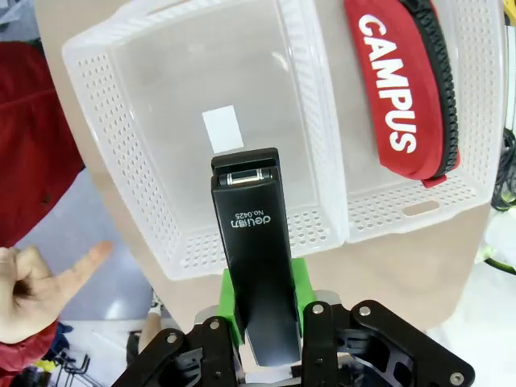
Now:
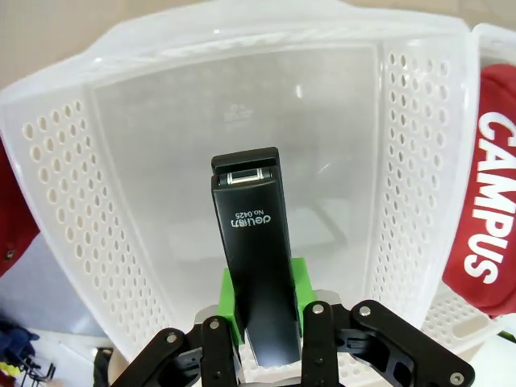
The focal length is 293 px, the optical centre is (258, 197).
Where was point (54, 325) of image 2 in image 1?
[87, 313]
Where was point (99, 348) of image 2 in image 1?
[131, 332]
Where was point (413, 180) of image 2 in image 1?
[305, 66]
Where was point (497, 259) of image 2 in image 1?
[412, 129]
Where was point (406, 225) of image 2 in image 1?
[311, 98]
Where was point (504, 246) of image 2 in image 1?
[413, 116]
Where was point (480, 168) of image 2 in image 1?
[371, 59]
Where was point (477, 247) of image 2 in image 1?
[394, 124]
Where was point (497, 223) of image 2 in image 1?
[399, 98]
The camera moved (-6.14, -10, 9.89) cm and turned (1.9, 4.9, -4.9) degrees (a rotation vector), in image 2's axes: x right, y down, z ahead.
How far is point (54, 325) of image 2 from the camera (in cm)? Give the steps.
Same point in image 1: (87, 313)
Lens distortion: too large to triangulate
Estimated depth ≈ 165.1 cm
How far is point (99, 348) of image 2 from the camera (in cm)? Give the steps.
Same point in image 1: (131, 332)
Lens distortion: too large to triangulate
Estimated depth ≈ 176.2 cm
